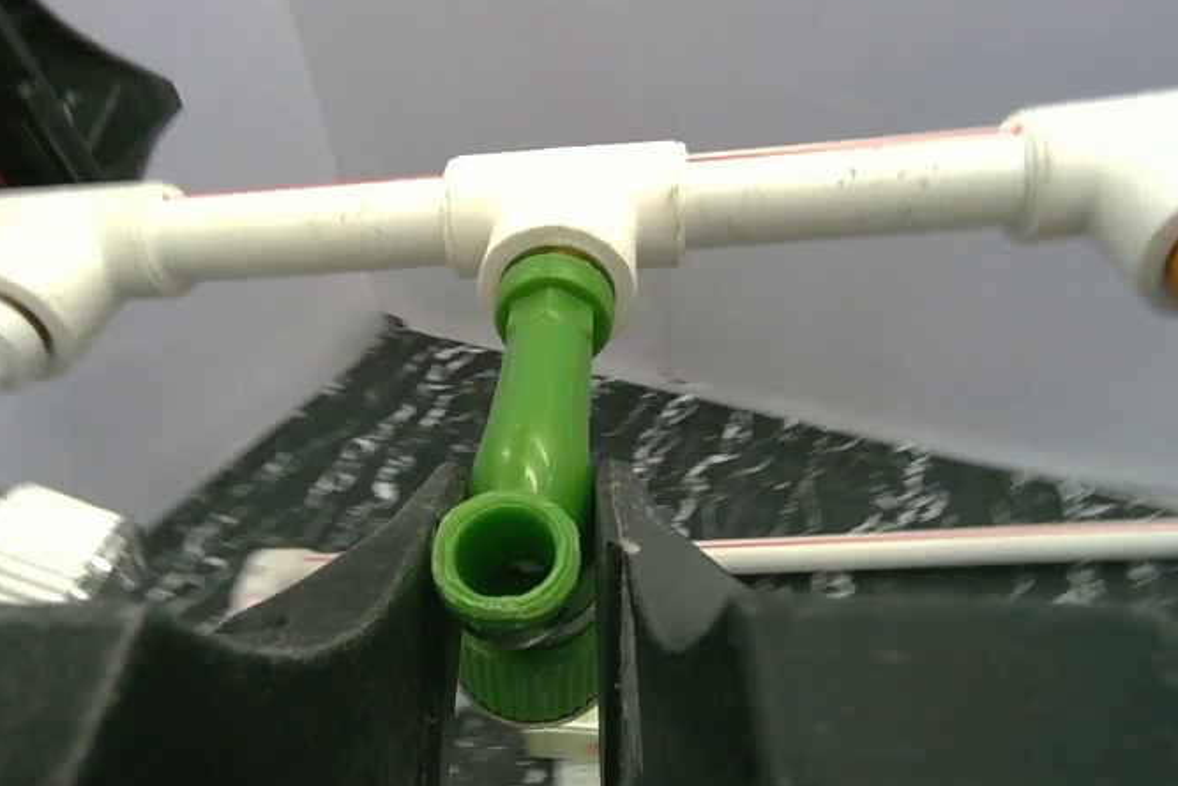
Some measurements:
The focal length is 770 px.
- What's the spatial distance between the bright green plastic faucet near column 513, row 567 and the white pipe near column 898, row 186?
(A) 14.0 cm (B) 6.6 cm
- (A)
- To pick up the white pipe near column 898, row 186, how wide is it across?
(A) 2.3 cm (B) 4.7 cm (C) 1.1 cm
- (A)
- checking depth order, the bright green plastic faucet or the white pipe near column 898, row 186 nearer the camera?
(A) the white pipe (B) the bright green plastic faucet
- (B)
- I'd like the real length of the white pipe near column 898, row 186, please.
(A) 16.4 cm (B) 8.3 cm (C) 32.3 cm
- (B)
